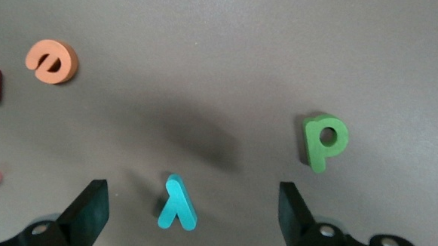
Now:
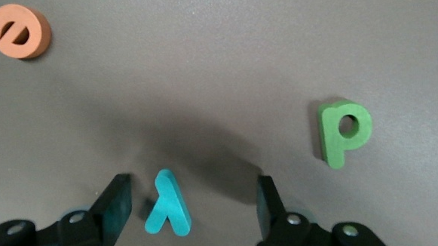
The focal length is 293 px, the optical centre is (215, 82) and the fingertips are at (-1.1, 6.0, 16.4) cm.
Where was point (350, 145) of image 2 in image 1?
[330, 152]
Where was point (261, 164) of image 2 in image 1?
[256, 169]
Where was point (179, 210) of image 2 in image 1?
[187, 208]
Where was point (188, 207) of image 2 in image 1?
[194, 206]
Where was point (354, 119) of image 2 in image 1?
[333, 130]
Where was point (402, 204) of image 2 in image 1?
[378, 202]
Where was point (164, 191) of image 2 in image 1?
[173, 192]
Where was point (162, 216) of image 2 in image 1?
[172, 214]
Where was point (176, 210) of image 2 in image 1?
[184, 208]
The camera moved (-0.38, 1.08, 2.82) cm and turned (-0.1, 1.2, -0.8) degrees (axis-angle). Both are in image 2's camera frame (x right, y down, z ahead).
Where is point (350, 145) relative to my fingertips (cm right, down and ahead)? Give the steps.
Match in image 1: (330, 152)
Lens distortion: small
Without the rotation = (330, 152) rotated by (0.1, -1.2, 0.8) degrees = (322, 152)
Parallax in x = 322 - 350 = -28 px
Pixels from centre = 322 - 215 = 107 px
Depth = (focal length · move right - pixels from centre · move ahead) / parallax = (293 · (-0.38) - 107 · 2.82) / (-28) = (-111.34 - 301.74) / (-28) = -413.08 / (-28) = 14.8 cm
Right of the camera = (x - centre x) · depth / focal length = (350 - 215) · 14.8 / 293 = 6.8 cm
Down from the camera = (y - centre y) · depth / focal length = (145 - 82) · 14.8 / 293 = 3.2 cm
Offset = (right, down, depth) - fingertips = (6.8, 3.2, 14.8) - (-1.1, 6.0, 16.4) = (7.9, -2.8, -1.6) cm
Between the fingers? no
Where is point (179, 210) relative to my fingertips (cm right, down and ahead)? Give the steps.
Match in image 1: (187, 208)
Lens distortion: small
Without the rotation = (187, 208) rotated by (0.1, -1.2, 0.8) degrees = (179, 207)
Parallax in y = 207 - 210 = -3 px, too small to triangulate
Depth by eye ≈ 15.0 cm
Right of the camera = (x - centre x) · depth / focal length = (179 - 215) · 15.0 / 293 = -1.8 cm
Down from the camera = (y - centre y) · depth / focal length = (210 - 82) · 15.0 / 293 = 6.6 cm
Offset = (right, down, depth) - fingertips = (-1.8, 6.6, 15.0) - (-1.1, 6.0, 16.4) = (-0.7, 0.6, -1.4) cm
Between the fingers? yes
